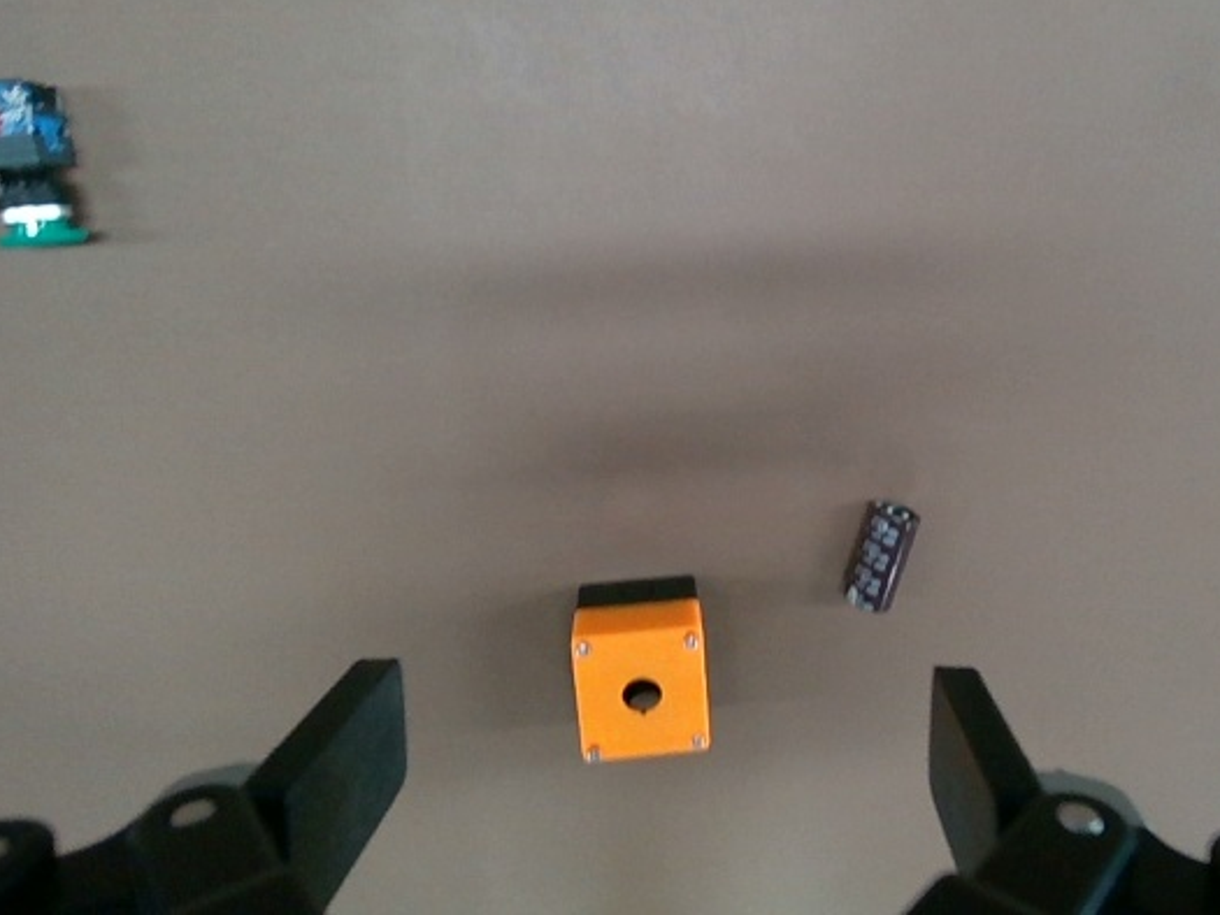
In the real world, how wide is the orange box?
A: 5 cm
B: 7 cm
B
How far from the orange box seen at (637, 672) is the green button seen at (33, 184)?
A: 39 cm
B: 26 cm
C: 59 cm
A
